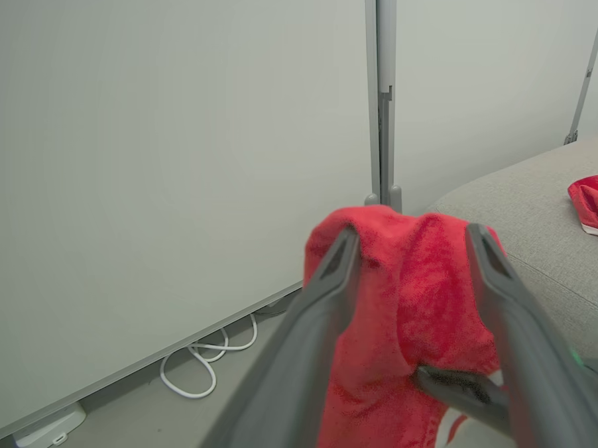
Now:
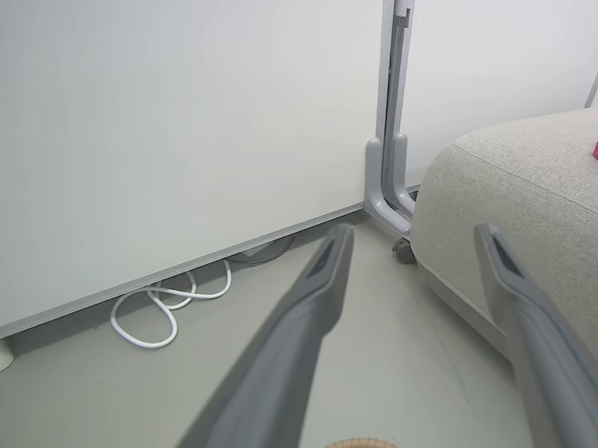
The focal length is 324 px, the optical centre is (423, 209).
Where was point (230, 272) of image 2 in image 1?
[255, 324]
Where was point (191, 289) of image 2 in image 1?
[224, 342]
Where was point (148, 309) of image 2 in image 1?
[190, 363]
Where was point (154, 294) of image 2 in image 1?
[194, 350]
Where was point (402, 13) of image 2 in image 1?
[386, 90]
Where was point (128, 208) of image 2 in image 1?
[171, 285]
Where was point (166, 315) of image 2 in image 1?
[205, 367]
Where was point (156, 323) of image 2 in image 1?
[197, 375]
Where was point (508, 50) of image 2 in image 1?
[487, 97]
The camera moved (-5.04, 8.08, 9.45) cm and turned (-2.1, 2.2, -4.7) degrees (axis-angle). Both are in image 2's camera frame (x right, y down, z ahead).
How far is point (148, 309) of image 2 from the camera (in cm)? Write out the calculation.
Match in image 1: (190, 363)
Lens distortion: too large to triangulate
Depth ≈ 56.2 cm
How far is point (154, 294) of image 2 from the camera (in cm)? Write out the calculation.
Match in image 1: (194, 350)
Lens distortion: too large to triangulate
Depth ≈ 58.5 cm
